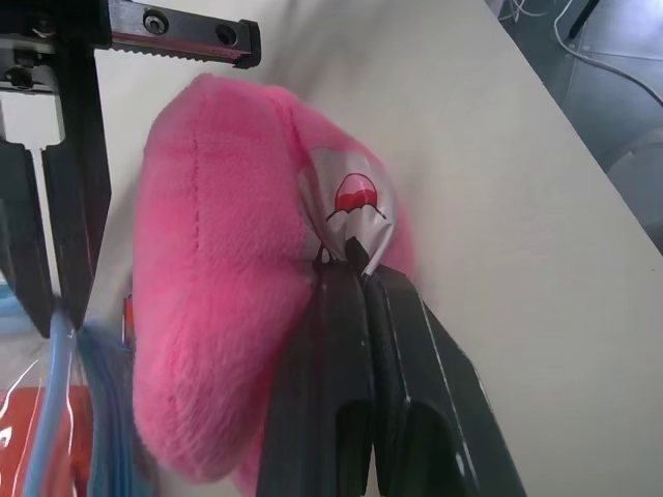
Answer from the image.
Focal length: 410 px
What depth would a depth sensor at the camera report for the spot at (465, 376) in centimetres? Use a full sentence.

The estimated depth of the spot at (465, 376) from the camera is 6.0 cm.

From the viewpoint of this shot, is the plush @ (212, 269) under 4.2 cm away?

no

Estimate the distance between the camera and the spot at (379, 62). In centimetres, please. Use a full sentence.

The camera depth at the spot at (379, 62) is 21.9 cm.

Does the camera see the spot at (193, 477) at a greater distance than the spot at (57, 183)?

no

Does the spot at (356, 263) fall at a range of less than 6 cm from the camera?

no

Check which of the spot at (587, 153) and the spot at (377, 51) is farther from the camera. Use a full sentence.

Seen from the camera, of the spot at (587, 153) and the spot at (377, 51) the further one is the spot at (377, 51).

